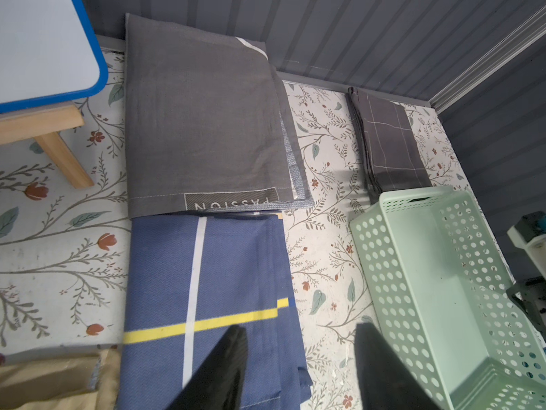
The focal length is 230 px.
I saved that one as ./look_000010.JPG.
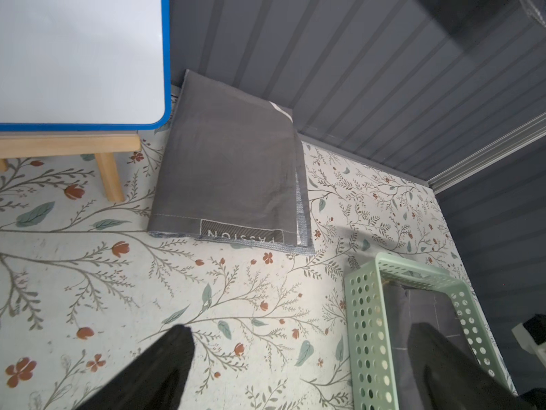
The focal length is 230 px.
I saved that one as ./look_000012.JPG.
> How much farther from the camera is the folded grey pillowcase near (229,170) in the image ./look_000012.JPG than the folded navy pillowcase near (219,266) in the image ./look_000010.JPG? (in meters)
0.076 m
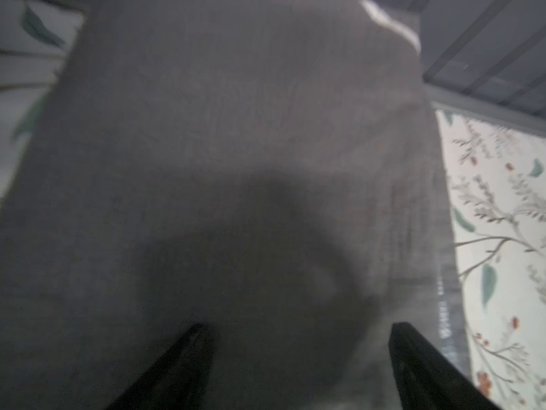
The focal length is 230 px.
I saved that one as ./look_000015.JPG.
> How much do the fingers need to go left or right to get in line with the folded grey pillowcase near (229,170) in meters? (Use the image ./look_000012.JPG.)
0.097 m left
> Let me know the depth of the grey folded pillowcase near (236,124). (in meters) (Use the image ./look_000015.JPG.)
0.108 m
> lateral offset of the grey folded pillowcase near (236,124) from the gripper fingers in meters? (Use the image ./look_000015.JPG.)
0.029 m left
